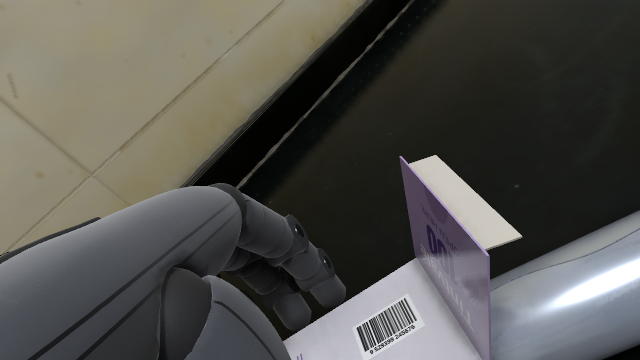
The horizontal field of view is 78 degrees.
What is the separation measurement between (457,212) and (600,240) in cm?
7.3

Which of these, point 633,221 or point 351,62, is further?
point 351,62

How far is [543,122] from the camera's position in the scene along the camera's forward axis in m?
0.267

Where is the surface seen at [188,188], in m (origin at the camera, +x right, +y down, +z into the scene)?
(-0.040, 0.003, 0.119)

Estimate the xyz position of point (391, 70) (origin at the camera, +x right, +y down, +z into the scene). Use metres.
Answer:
(0.081, -0.124, 0.446)

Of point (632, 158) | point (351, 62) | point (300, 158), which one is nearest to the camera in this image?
point (632, 158)

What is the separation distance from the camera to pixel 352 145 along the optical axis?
14.95 inches

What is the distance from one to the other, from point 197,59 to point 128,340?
1.300 feet

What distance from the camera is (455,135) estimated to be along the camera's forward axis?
12.09 inches

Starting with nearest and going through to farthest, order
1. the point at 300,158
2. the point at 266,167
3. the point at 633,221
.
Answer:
the point at 633,221 → the point at 300,158 → the point at 266,167

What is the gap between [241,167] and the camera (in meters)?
0.450

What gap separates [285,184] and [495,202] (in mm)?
211

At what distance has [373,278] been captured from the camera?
25.3 cm

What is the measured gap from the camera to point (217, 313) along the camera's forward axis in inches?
3.23

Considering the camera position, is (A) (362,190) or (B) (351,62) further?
(B) (351,62)

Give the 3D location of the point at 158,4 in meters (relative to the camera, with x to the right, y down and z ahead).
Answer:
(-0.158, -0.172, 0.387)

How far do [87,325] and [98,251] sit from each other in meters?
0.016

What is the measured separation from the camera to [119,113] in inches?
15.05

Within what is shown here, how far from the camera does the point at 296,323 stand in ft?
0.635

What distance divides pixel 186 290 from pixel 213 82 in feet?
1.254

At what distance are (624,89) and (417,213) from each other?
7.69 inches

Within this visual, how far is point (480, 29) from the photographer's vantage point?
401 mm

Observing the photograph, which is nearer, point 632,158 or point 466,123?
point 632,158
